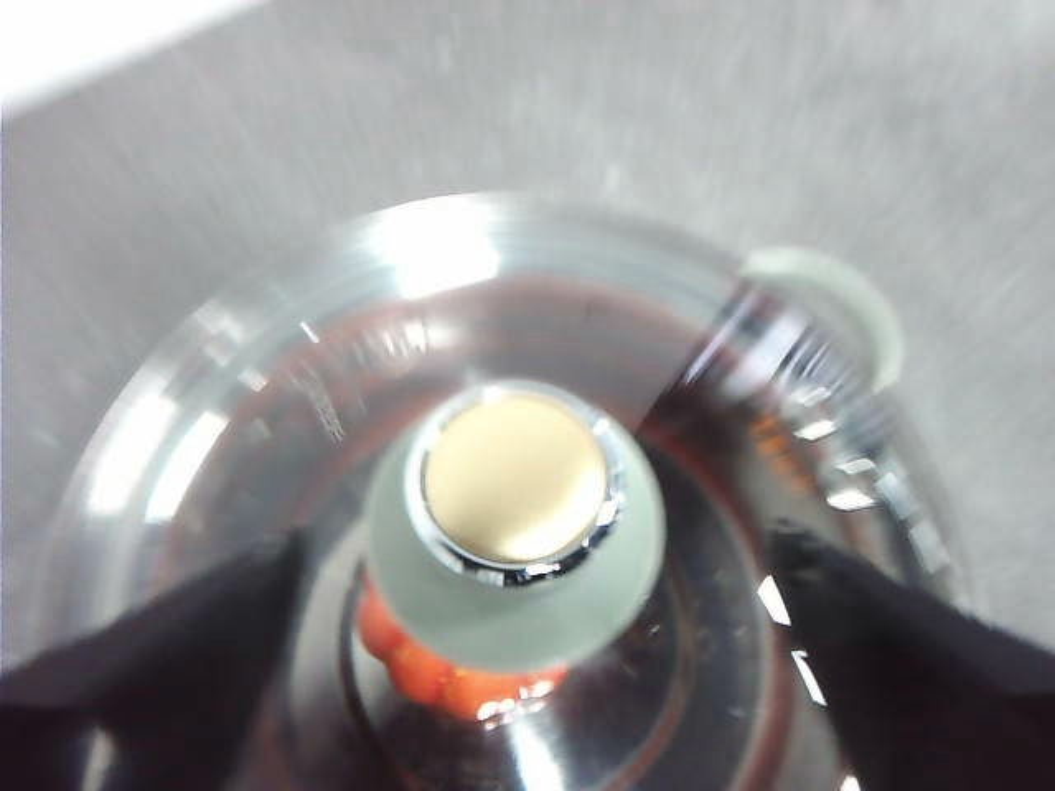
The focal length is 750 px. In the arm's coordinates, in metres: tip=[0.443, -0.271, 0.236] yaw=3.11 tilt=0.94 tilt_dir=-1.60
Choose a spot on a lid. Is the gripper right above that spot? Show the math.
Lid: pixel (536, 427)
Where the gripper would land: (540, 624)
Offset right in the picture ≈ 0.000 m
Offset up in the picture ≈ 0.040 m
Picture right, in the arm's axes = (cos(yaw), sin(yaw)) = (cos(3.11), sin(3.11)) = (-1.000, 0.032)
Picture up, in the arm's axes = (-sin(yaw), cos(yaw)) = (-0.032, -1.000)
Move = offset right * picture right + offset up * picture up = 0.000 * (-1.000, 0.032) + 0.040 * (-0.032, -1.000) = (-0.001, -0.040) m
Target = tip + move = (0.443, -0.271) + (-0.001, -0.040) = (0.442, -0.311) m
Distance to move = sqrt((-0.001)^2 + (-0.040)^2) = 0.040 m
Lined up (within 0.02 m)? 0.040 >= 0.02, so no
